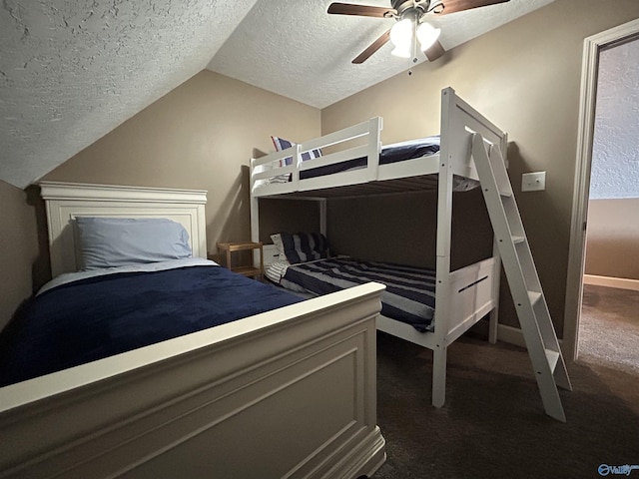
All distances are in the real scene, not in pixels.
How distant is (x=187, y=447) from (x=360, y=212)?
2439 millimetres

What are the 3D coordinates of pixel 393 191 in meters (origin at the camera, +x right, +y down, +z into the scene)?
(0.65, -0.42, 2.26)

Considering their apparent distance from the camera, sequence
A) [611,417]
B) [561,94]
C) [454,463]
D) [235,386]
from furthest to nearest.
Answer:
[561,94] > [611,417] > [454,463] > [235,386]

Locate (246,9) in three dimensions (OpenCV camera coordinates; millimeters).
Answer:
(-438, -1375, 1550)

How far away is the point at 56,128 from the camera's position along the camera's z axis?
113 cm

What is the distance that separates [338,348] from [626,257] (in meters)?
4.27

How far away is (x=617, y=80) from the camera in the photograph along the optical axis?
6.31 feet

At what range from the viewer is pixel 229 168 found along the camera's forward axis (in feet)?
8.27

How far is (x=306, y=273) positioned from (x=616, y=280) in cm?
384

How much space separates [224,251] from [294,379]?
203 centimetres

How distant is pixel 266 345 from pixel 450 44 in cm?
255

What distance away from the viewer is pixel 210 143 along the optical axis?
2402 millimetres

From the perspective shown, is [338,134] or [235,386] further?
[338,134]

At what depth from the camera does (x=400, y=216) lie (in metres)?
2.41

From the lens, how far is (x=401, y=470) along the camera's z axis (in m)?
0.94

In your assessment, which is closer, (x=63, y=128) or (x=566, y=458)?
(x=566, y=458)

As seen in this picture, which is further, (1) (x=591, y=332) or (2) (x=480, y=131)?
(1) (x=591, y=332)

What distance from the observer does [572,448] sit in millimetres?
1006

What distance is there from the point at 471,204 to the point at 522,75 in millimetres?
894

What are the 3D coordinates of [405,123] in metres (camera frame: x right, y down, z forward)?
(0.80, -1.07, 2.39)

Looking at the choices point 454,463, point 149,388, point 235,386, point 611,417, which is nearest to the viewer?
point 149,388

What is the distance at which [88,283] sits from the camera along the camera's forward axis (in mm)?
1315

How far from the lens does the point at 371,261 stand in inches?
98.4
